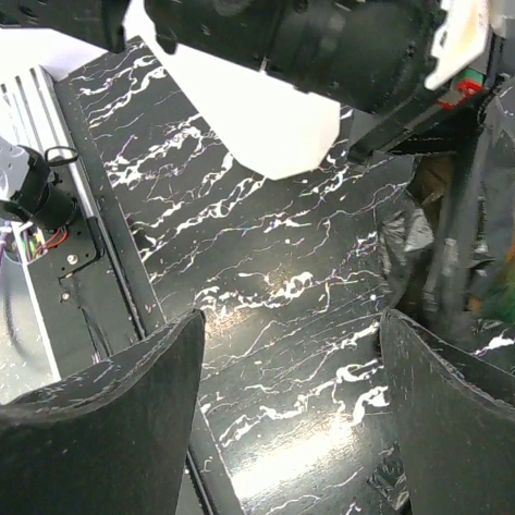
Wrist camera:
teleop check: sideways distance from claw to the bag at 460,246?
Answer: I'd say 8cm right.
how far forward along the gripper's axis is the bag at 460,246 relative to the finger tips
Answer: Roughly 6cm ahead of the tips.
